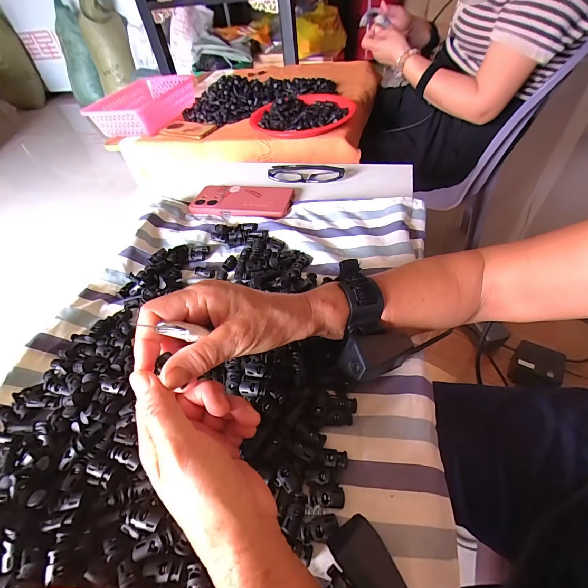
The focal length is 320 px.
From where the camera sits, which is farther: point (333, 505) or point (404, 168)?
point (404, 168)

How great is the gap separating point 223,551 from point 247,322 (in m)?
0.129

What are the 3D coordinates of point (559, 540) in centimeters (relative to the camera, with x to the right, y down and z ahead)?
(23.8, 22.2, 28.3)

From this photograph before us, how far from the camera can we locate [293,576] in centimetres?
16.9

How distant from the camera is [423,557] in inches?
8.56

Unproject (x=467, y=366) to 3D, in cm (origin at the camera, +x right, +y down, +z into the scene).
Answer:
(36.0, 15.0, 65.3)

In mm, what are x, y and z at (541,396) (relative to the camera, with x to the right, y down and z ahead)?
(281, 116, 358)

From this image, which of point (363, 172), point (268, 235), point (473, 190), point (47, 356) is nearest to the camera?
point (47, 356)

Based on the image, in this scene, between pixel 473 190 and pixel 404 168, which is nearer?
pixel 404 168

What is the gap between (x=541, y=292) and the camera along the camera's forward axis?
10.84 inches

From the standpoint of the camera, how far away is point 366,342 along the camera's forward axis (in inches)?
10.37

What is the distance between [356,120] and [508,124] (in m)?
0.352

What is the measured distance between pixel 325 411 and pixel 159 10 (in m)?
2.787

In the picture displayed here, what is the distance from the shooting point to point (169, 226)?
1.615ft

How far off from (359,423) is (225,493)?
5.64 inches

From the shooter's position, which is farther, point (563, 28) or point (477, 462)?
point (563, 28)

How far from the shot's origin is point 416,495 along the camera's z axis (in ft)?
0.787

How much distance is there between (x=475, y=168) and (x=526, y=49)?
26.2cm

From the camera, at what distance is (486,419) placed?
0.350 metres

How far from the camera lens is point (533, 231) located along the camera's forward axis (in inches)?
84.91

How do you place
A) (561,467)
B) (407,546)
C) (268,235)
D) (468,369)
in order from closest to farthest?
(407,546) → (561,467) → (268,235) → (468,369)

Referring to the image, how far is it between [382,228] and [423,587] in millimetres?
367

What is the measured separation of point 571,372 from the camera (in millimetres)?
639
